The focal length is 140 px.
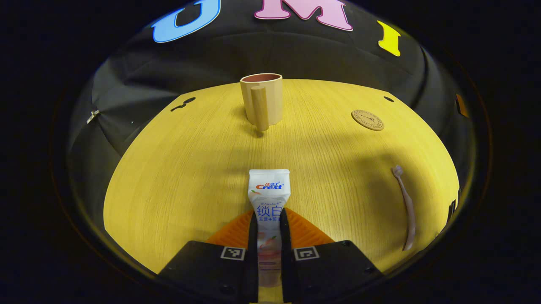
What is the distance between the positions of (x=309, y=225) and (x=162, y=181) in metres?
0.243

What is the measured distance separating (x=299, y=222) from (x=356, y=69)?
2.089 feet

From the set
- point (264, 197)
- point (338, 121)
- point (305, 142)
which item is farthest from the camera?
point (338, 121)

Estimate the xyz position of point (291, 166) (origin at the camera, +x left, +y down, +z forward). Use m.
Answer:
(-0.030, 0.018, 0.192)

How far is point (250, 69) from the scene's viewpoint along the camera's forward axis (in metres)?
0.421

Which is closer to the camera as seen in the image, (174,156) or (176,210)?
(176,210)

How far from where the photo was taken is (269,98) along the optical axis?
0.208 m

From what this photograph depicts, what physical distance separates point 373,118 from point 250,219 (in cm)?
36.7

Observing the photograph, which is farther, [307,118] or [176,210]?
[307,118]

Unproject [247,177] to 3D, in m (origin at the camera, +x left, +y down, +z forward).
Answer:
(0.033, 0.034, 0.185)

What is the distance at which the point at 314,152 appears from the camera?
0.207 metres

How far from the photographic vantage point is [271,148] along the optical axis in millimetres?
218

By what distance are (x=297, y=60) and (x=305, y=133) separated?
0.380m

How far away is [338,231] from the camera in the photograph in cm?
12.2

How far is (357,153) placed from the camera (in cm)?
19.7

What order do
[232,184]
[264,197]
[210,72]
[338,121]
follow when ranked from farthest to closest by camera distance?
[210,72], [338,121], [232,184], [264,197]

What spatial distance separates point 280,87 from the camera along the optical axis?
0.208m

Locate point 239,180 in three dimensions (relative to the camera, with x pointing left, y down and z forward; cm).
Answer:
(4.2, 3.9, 18.3)

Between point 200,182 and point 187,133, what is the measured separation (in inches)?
6.30

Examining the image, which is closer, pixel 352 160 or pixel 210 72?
pixel 352 160

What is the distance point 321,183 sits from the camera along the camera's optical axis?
170 mm

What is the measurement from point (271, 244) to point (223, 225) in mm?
69

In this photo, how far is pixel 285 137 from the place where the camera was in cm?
23.4
